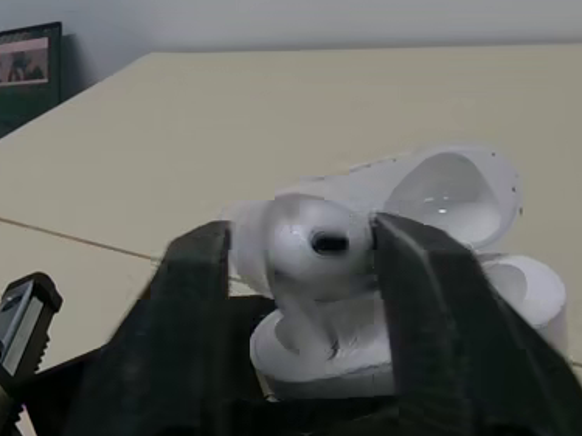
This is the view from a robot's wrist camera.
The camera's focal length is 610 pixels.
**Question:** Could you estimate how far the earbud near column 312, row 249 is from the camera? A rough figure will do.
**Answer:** 10 centimetres

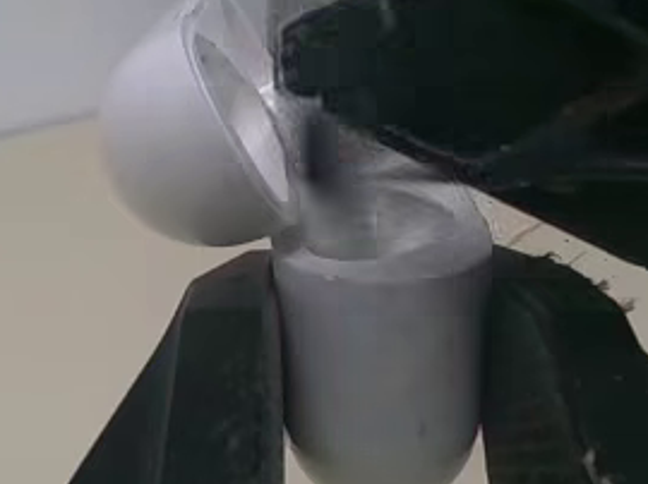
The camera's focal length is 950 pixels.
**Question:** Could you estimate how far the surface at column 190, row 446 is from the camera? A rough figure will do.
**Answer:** 7 centimetres

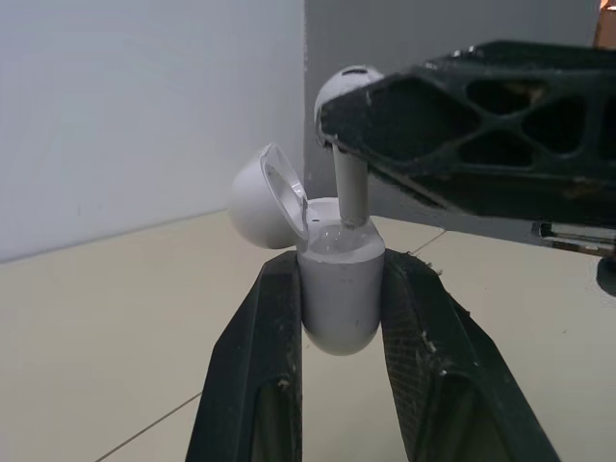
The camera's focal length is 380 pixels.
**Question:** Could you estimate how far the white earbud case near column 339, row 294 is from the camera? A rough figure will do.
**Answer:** 8 centimetres

